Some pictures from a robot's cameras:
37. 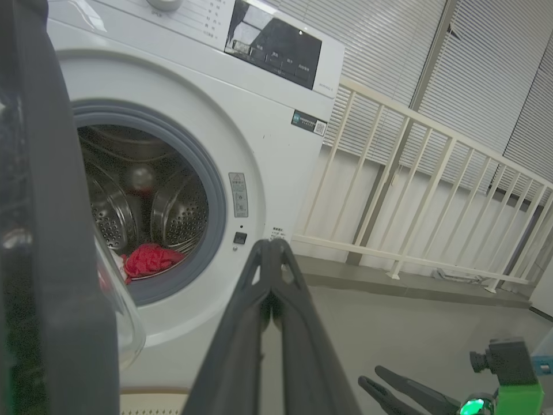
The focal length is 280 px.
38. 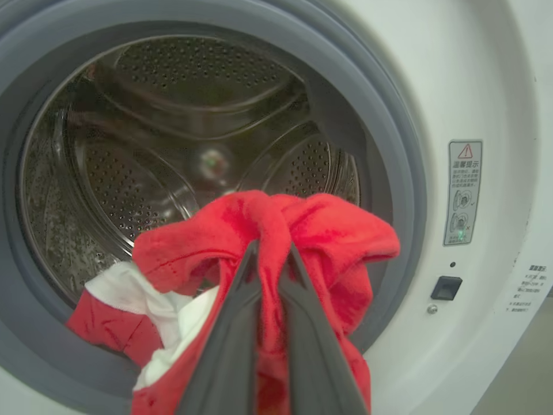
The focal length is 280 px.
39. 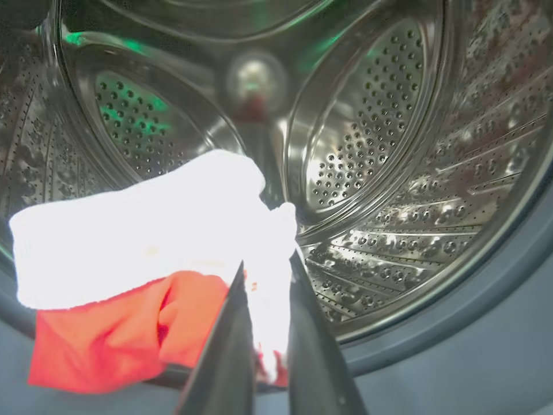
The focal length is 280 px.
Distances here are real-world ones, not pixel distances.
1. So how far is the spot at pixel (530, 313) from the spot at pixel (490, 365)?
A straight line from the spot at pixel (530, 313) to the spot at pixel (490, 365) would be 0.03 metres long.
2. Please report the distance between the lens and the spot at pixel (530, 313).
Seen from the camera, the spot at pixel (530, 313) lies at a depth of 0.11 metres.
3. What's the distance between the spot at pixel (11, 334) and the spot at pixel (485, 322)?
The 3D distance between the spot at pixel (11, 334) and the spot at pixel (485, 322) comes to 0.24 metres.
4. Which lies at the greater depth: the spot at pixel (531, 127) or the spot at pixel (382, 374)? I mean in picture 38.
Between the spot at pixel (531, 127) and the spot at pixel (382, 374), the one lying at greater depth is the spot at pixel (382, 374).
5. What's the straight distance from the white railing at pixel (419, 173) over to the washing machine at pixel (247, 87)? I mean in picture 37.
The washing machine at pixel (247, 87) lies at a distance from the white railing at pixel (419, 173) of about 1.54 metres.
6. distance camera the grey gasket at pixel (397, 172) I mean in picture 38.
The image puts the grey gasket at pixel (397, 172) at a depth of 0.19 metres.
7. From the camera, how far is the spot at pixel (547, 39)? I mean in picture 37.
The distance between the camera and the spot at pixel (547, 39) comes out to 1.73 metres.
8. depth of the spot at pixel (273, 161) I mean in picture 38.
The camera is separated from the spot at pixel (273, 161) by 0.46 metres.
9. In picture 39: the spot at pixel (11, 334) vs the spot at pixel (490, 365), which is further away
From the camera's viewpoint, the farther of the spot at pixel (11, 334) and the spot at pixel (490, 365) is the spot at pixel (11, 334).
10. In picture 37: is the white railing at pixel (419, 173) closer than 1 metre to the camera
no
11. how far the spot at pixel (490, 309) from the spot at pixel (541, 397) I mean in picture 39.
The straight-line distance between the spot at pixel (490, 309) and the spot at pixel (541, 397) is 0.04 metres.
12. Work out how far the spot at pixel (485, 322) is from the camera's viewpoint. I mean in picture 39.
Judging by eye, the spot at pixel (485, 322) is 0.13 metres from the camera.
